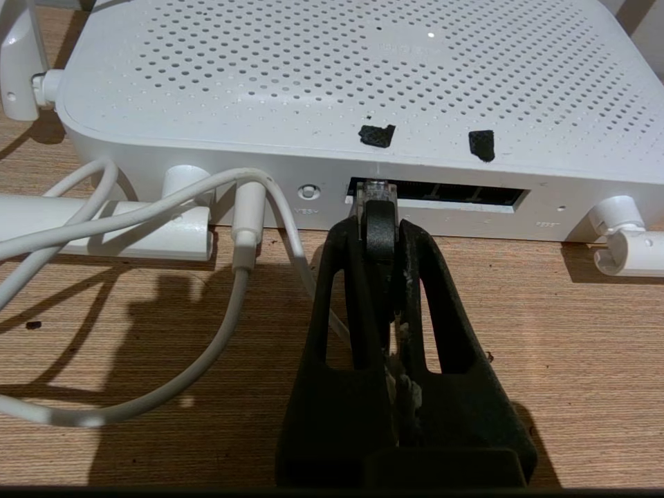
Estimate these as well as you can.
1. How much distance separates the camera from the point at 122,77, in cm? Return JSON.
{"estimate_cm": 12.6}
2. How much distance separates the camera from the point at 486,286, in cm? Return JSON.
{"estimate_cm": 14.9}
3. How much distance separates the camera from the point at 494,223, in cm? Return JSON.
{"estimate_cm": 15.1}
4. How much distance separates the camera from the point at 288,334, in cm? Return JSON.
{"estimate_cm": 12.8}
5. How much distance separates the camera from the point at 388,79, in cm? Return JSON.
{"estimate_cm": 14.1}
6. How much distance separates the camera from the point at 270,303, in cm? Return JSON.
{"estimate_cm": 13.3}
